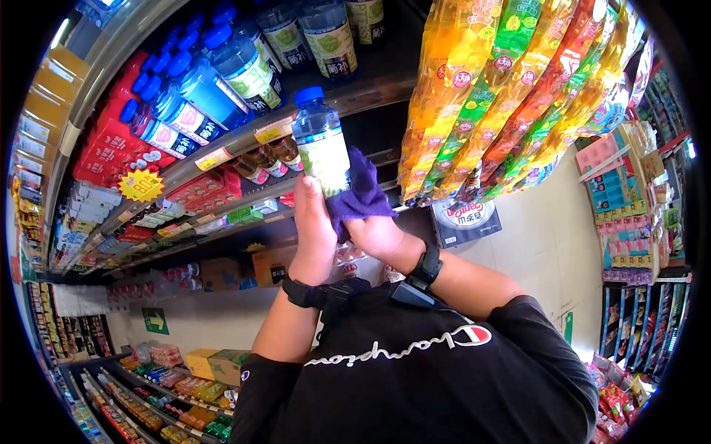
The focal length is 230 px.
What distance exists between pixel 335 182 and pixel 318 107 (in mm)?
105

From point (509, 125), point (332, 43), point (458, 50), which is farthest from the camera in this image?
point (509, 125)

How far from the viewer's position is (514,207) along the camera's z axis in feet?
3.332

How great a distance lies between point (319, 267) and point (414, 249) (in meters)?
0.135

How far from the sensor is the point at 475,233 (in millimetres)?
1081

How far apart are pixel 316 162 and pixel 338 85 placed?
0.533ft

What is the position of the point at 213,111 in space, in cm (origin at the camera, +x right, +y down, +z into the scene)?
(-24.3, -17.4, 30.8)

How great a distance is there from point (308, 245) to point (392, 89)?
11.79 inches

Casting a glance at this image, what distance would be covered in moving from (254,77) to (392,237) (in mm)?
300

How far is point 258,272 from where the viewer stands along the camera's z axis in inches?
43.93

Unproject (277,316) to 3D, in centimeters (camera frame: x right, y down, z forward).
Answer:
(-11.3, 15.4, 29.7)

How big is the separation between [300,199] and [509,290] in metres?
0.334

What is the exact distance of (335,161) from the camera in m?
0.296

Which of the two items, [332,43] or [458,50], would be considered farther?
[332,43]

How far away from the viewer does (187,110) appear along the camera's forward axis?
0.255 meters

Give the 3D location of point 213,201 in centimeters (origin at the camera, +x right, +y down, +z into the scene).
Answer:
(-44.5, -3.3, 61.9)

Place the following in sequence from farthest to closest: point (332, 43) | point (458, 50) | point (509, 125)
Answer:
point (509, 125)
point (332, 43)
point (458, 50)

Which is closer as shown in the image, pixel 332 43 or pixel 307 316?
pixel 332 43

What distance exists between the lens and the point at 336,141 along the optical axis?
28.9cm

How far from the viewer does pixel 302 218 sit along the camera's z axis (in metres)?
0.301

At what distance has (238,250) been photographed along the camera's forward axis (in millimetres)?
1264

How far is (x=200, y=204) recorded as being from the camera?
60.9 centimetres
